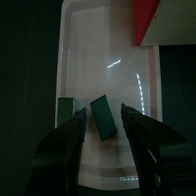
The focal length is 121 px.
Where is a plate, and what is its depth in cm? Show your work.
Location: (99, 69)
Edge pixels: (56, 95), (160, 95)
Apparent size = 160 − 56 = 104 px
True size ≈ 14.8 cm
Distance = focal length × true size / apparent size = 121 × 14.8 / 104 = 17.2 cm
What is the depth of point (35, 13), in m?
0.209
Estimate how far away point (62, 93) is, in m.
0.179
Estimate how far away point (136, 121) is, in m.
0.102
